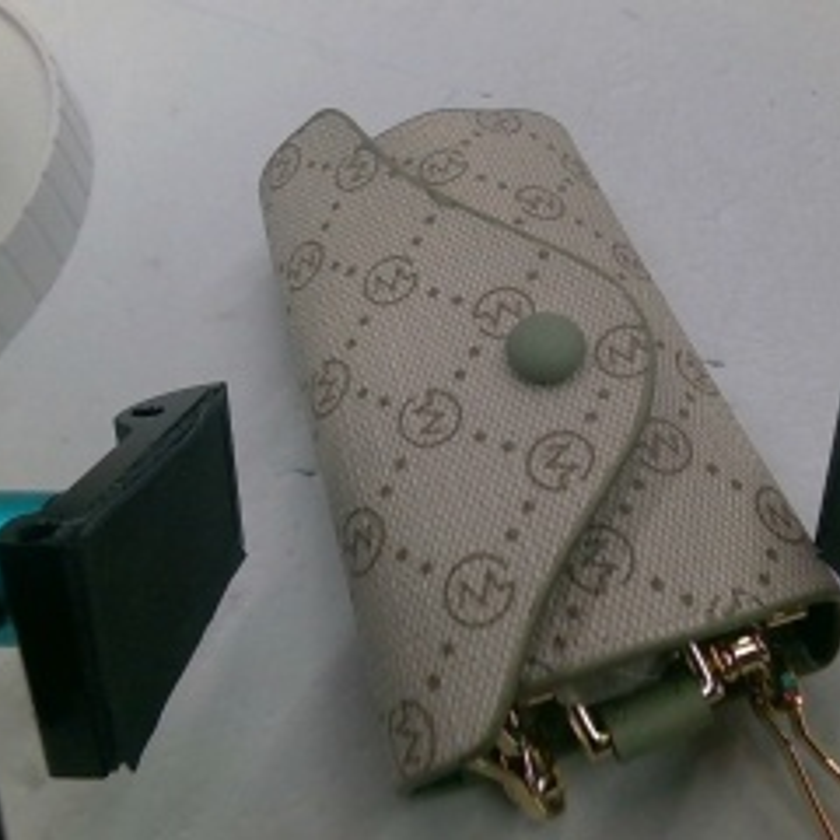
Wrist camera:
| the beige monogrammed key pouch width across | 0.06 m |
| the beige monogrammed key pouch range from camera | 0.09 m |
